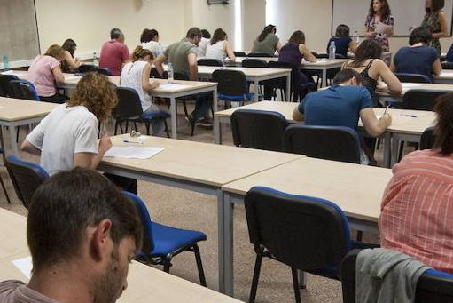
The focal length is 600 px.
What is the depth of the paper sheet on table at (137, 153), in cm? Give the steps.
Opposite edges: (106, 151), (160, 152)
Physical size ~ 33.4 cm
Apparent size = sqrt((160 - 106)**2 + (152 - 151)**2) = 54 px
Depth = focal length * physical size / apparent size = 600 * 33.4 / 54 = 371.1 cm
